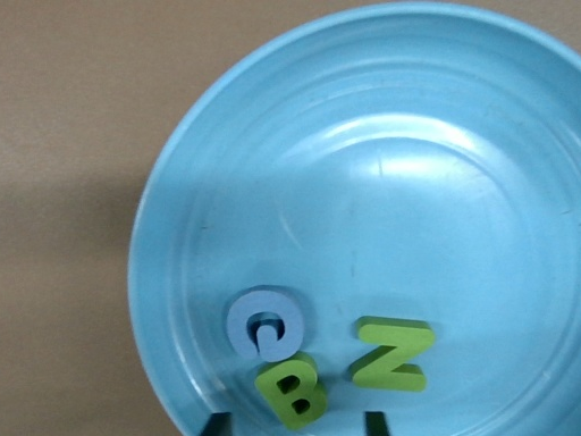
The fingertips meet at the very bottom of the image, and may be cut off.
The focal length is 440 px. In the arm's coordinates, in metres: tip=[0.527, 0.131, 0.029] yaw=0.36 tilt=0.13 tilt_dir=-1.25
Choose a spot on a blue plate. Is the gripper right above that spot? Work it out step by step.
Blue plate: at (437, 169)
Where the gripper would land: (299, 404)
Error right in the image ≈ 0.055 m
Error up in the image ≈ 0.095 m
Image right, in the arm's axes = (cos(yaw), sin(yaw)) = (cos(0.36), sin(0.36)) = (0.936, 0.352)
Image up, in the arm's axes = (-sin(yaw), cos(yaw)) = (-0.352, 0.936)
Move = error right × image right + error up × image up = 0.055 × (0.936, 0.352) + 0.095 × (-0.352, 0.936) = (0.018, 0.108) m
New position = tip + move = (0.527, 0.131) + (0.018, 0.108) = (0.545, 0.239) m
Distance to move = √(0.018² + 0.108²) = 0.109 m
Lined up (within 0.02 m)? 0.109 ≥ 0.02, so no
